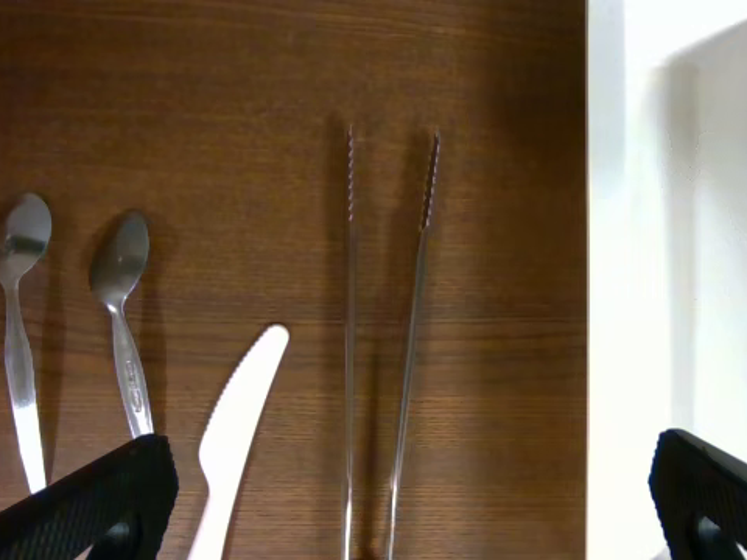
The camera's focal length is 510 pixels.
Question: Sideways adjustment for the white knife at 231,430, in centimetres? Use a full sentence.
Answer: The arm's lateral step to align the jaws with the white knife at 231,430 is 8.7 centimetres left.

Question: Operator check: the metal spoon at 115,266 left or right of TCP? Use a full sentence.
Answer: Relative to the gripper, the metal spoon at 115,266 is on the left.

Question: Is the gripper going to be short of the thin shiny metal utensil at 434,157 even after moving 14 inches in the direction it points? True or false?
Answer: False.

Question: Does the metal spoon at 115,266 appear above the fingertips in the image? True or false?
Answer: True.

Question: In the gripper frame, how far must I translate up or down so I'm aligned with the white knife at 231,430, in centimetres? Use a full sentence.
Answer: The gripper's vertical error to the white knife at 231,430, expressed in its own frame, is 9.5 centimetres down.

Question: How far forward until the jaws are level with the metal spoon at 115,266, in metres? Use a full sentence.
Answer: Measured along the approach axis, the fingertips are short of the metal spoon at 115,266 by 0.141 metres.

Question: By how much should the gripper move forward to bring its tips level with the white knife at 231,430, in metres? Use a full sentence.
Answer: For the fingertips to be even with the white knife at 231,430, the arm must advance 0.111 metres.

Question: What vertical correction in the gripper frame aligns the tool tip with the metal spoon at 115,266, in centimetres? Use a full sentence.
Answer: The up/down offset of the metal spoon at 115,266 from the tool axis, in the end effector's frame, is 2.4 centimetres down.

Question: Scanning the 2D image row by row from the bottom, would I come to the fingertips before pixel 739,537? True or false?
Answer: False.

